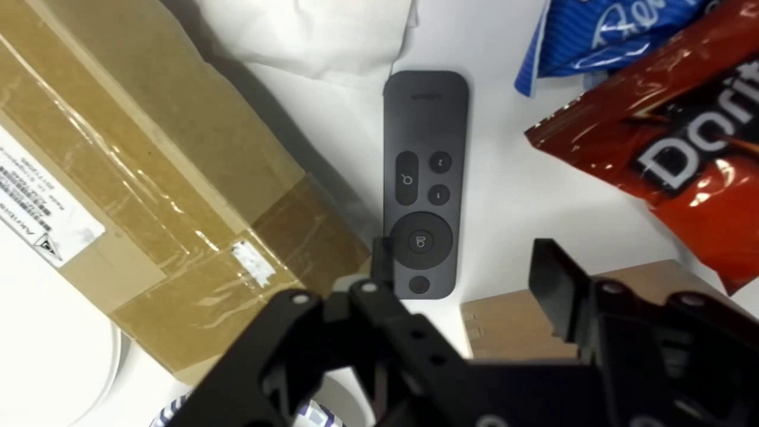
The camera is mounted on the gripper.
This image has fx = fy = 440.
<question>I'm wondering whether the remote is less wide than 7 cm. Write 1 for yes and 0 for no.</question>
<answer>1</answer>
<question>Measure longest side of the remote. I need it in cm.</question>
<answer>13.9 cm</answer>
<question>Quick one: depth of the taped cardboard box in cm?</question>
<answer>17.8 cm</answer>
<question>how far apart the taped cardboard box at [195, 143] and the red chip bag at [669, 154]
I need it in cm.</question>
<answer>19.6 cm</answer>
